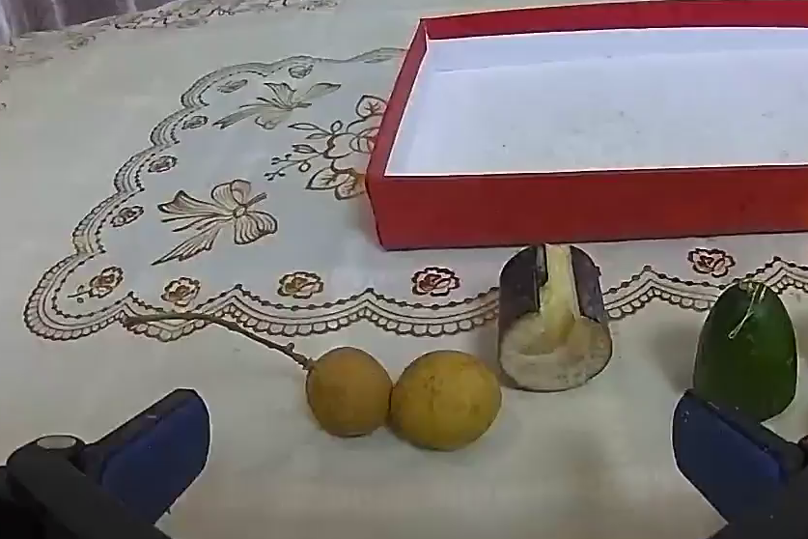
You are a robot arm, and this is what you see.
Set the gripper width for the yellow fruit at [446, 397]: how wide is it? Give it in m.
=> Best guess: 0.029 metres.
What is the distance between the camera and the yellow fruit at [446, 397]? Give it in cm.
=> It's roughly 19.8 centimetres from the lens.
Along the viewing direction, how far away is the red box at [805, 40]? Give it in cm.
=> Roughly 39.9 centimetres from the viewpoint.
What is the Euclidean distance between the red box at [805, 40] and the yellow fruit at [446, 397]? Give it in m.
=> Roughly 0.342 metres in a straight line.
